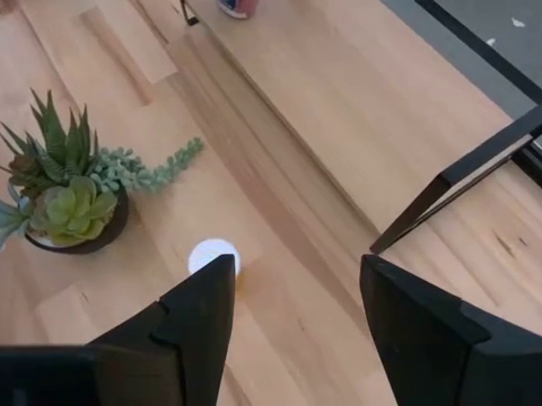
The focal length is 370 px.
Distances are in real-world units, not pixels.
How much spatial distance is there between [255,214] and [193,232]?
7.0 cm

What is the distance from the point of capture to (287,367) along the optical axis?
0.346 metres

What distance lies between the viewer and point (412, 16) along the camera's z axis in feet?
5.165

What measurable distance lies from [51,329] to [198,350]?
1.225ft

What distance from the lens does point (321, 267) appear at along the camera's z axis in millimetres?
381

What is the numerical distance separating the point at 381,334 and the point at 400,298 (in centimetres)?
1.6

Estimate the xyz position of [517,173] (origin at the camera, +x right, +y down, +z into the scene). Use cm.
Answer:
(27.9, -3.4, 41.3)

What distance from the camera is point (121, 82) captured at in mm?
478

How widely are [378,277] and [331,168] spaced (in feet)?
0.948

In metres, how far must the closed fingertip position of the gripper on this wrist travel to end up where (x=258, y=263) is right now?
0.280

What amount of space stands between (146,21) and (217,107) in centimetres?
18.7

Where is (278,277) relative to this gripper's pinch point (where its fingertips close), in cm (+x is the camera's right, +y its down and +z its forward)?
(-0.2, 5.8, 26.9)

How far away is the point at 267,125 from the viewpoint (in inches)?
17.59

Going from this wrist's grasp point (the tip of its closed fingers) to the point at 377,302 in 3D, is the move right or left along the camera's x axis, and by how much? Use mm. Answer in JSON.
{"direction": "right", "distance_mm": 17}

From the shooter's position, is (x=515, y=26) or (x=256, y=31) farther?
(x=515, y=26)

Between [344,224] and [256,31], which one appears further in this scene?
[256,31]

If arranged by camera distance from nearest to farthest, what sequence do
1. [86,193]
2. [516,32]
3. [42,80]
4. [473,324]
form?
1. [473,324]
2. [86,193]
3. [42,80]
4. [516,32]

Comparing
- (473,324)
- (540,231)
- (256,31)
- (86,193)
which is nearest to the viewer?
(473,324)

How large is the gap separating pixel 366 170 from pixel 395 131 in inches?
2.29

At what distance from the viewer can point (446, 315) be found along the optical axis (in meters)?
0.068

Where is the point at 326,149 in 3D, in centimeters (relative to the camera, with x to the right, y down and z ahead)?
(5.8, -5.6, 38.2)

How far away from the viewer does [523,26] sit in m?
1.533

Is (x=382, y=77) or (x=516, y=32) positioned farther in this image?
(x=516, y=32)

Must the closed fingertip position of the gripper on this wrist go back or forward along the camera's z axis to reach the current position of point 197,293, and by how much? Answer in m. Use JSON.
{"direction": "back", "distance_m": 0.031}

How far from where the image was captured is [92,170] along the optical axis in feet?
1.134

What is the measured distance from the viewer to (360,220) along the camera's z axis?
1.308 feet

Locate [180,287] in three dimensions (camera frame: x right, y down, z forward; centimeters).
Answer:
(-2.0, 1.9, 8.2)
